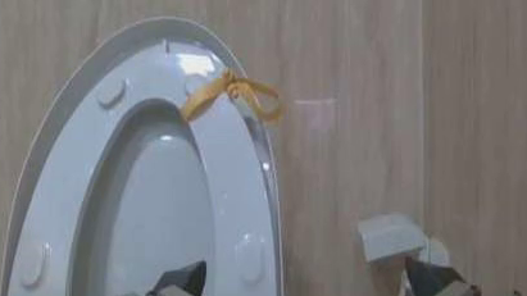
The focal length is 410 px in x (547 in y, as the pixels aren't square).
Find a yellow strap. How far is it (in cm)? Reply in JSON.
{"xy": [239, 87], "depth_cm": 61.2}
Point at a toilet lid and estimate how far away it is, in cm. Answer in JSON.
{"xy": [132, 191], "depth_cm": 64.2}
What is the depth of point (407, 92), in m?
0.908
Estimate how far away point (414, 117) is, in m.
0.908
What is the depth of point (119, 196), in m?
0.636
